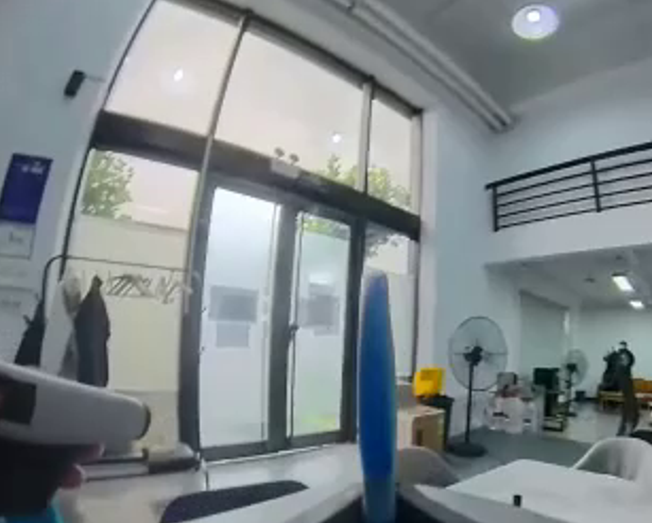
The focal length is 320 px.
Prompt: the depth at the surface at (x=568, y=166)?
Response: Roughly 3.24 meters

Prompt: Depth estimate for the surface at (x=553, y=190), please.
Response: Roughly 3.41 meters

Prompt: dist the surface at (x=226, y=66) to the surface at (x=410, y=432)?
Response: Roughly 3.59 meters

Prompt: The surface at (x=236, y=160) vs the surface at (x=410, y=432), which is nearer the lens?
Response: The surface at (x=410, y=432)

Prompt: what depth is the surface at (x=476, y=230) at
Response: Roughly 3.96 meters

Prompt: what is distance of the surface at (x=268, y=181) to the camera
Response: Roughly 2.81 meters

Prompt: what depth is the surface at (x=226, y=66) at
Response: Roughly 2.87 meters

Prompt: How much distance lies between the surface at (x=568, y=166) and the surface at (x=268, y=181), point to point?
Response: Roughly 3.41 meters

